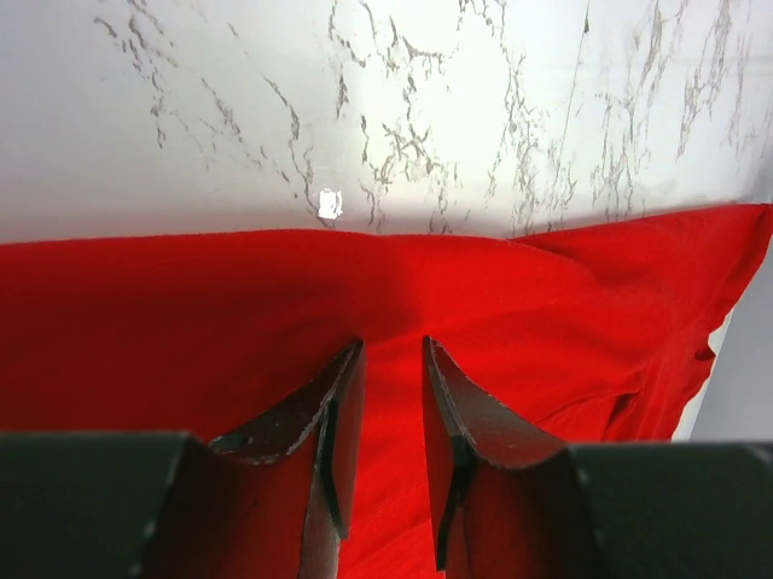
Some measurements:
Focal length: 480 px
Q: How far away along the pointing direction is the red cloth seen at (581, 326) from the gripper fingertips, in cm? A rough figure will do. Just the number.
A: 7
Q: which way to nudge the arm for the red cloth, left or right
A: right
